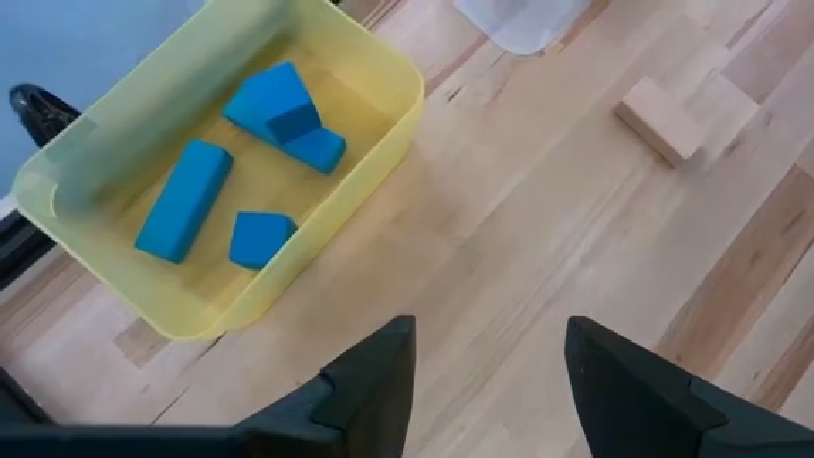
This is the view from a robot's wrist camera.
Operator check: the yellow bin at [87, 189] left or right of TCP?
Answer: left
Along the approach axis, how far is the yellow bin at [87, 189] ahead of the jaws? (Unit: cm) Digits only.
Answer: 15.8
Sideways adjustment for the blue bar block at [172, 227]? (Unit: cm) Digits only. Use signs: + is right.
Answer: -17.8
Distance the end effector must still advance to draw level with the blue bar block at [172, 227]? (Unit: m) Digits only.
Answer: 0.162
